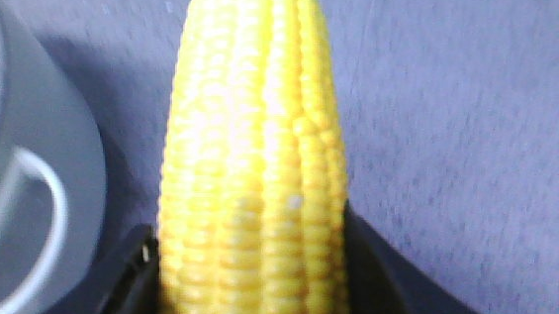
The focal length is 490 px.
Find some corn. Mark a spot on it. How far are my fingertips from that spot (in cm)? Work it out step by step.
Where the fingertips would meet: pixel (251, 258), depth ≈ 11.7 cm
Corn: pixel (254, 298), depth ≈ 7.9 cm
Ahead = object depth − fingertip depth = 7.9 − 11.7 = -3.8 cm
Right of the fingertips ≈ 0.0 cm
Down from the fingertips ≈ -0.4 cm
Total distance = √(ahead² + right² + down²) = √((-3.8)² + 0.0² + (-0.4)²) = 3.8 cm
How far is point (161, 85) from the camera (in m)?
0.36
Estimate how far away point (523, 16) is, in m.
0.36
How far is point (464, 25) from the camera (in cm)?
36.3
